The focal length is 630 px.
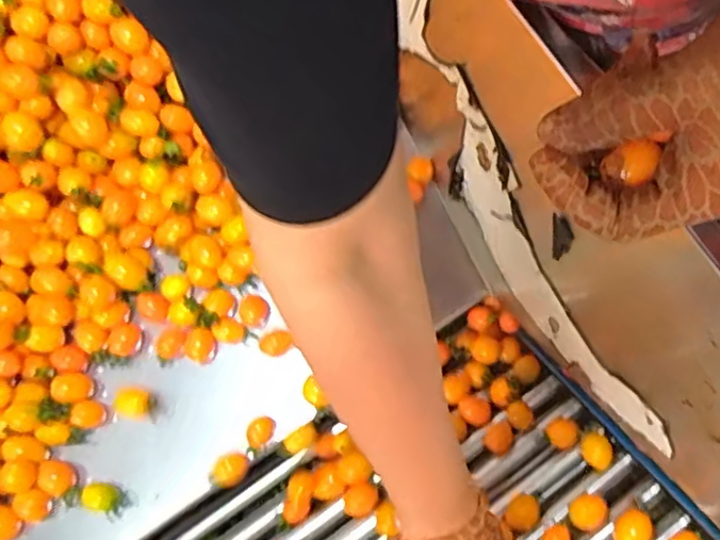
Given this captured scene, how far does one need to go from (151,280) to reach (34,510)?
20.0 cm

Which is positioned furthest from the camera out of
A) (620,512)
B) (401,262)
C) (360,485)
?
(360,485)

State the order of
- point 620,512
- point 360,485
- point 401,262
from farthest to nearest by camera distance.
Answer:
point 360,485 → point 620,512 → point 401,262

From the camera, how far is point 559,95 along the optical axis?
1.513 ft

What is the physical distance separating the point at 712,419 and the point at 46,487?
495 millimetres

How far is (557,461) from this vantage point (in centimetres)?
50.9

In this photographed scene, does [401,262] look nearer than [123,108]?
Yes

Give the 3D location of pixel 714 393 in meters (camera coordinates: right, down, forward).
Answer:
(0.225, 0.079, 0.363)

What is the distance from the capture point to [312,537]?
1.788 feet

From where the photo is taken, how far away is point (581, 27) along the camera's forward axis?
1.419 ft

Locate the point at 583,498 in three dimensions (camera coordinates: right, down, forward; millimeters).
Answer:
(178, 182, 468)

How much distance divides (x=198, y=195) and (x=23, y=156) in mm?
129

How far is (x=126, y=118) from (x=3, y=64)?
9.1 cm

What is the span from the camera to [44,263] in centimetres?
57.3

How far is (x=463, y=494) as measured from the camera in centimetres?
37.3

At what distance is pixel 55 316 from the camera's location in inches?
21.92

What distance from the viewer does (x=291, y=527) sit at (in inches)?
21.58

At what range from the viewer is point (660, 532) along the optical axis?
17.58 inches

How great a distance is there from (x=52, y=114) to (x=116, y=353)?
0.679 ft

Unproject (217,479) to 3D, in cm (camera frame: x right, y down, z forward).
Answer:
(-10.8, 16.9, 52.8)

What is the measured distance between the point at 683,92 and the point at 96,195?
500 mm

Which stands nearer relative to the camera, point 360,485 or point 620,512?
point 620,512

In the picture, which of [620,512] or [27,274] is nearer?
[620,512]
